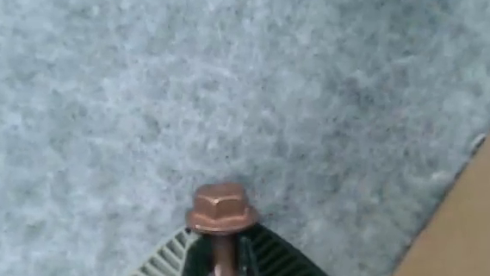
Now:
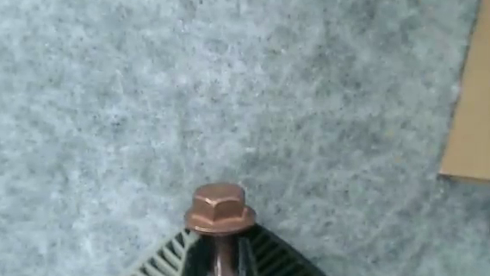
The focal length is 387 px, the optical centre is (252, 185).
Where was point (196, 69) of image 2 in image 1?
[133, 193]
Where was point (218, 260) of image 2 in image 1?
moved
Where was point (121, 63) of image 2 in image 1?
[45, 160]
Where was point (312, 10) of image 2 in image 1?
[282, 171]
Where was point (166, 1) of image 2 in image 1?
[121, 107]
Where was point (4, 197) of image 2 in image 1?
out of view
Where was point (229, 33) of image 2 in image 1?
[183, 166]
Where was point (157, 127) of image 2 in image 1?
[67, 241]
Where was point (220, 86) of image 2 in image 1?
[155, 219]
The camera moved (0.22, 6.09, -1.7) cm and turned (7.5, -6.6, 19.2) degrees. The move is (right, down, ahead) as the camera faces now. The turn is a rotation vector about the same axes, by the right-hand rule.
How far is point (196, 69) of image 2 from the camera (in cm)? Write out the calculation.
In image 1: (133, 193)
Lens distortion: small
Without the rotation = (133, 193) rotated by (-7.5, 6.6, -19.2) degrees = (195, 274)
Parallax in y = 274 − 69 = 205 px
Pixels from centre = 274 − 185 = 89 px
Depth = (focal length × move down − pixels from centre × move ahead) ÷ parallax = (387 × 6.09 − 89 × (-1.7)) ÷ 205 = (2356.83 − (-151.3)) ÷ 205 = 2508.13 ÷ 205 = 12.2 cm
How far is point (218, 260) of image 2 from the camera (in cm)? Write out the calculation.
In image 1: it moved, so can't triangulate
Depth ≈ 11.4 cm
